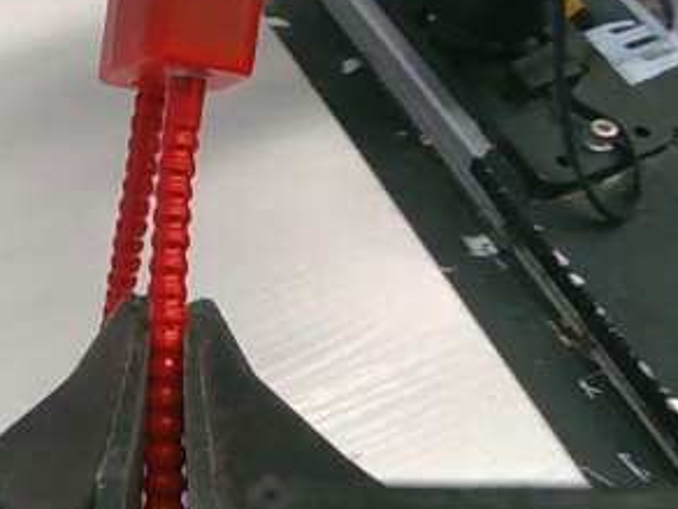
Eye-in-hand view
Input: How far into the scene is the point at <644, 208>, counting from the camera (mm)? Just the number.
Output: 391
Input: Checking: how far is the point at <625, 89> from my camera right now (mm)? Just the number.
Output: 420
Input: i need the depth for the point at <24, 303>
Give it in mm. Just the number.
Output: 330
